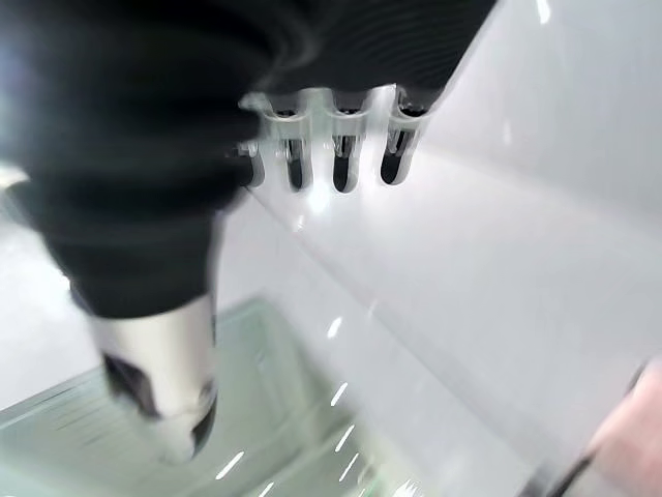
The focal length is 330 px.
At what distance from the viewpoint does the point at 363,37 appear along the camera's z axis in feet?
0.21

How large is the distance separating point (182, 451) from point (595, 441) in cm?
64.9

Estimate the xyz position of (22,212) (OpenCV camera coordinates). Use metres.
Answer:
(-0.047, -0.008, 0.053)

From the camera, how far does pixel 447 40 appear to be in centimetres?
6.5

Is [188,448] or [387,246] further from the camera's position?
[387,246]

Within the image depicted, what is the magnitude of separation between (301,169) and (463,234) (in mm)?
884

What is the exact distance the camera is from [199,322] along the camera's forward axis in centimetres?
10.9

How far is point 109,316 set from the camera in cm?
7.9

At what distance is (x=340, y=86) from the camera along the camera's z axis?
0.264ft

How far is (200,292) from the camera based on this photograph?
0.286 feet

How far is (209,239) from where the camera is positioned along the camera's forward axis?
0.235 feet

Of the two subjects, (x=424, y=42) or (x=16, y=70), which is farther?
(x=424, y=42)

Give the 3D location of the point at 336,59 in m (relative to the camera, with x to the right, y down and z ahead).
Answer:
(0.005, -0.043, 0.069)

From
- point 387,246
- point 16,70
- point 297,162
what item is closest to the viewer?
point 16,70

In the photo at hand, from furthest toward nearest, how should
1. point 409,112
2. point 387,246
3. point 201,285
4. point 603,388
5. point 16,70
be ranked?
point 387,246 > point 603,388 > point 409,112 > point 201,285 > point 16,70

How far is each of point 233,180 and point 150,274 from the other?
2.7cm

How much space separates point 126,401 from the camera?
0.15 meters

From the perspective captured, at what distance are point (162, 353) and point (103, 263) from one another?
0.05 metres

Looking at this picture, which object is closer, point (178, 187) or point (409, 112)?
point (178, 187)

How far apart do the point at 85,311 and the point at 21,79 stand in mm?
54

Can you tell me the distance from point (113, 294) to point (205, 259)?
20 mm

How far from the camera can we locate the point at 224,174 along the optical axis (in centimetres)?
5.8

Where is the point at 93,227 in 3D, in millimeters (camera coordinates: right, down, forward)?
(-35, -6, 53)
